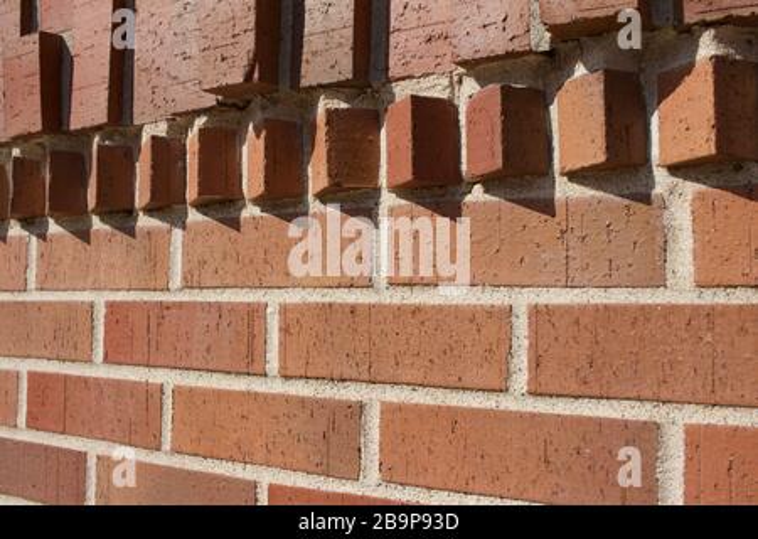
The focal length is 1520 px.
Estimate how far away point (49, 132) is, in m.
1.228
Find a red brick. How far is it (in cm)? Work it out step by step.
Location: (516, 455)
Opposite edges: (381, 442), (654, 465)
Size in pixels = sqrt((654 - 381)^2 + (465 - 442)^2) = 274 px
True size ≈ 17.3 cm
Depth = focal length * true size / size in pixels = 1520 * 17.3 / 274 = 96.0 cm
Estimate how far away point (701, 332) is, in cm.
88.8
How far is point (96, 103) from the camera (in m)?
1.190
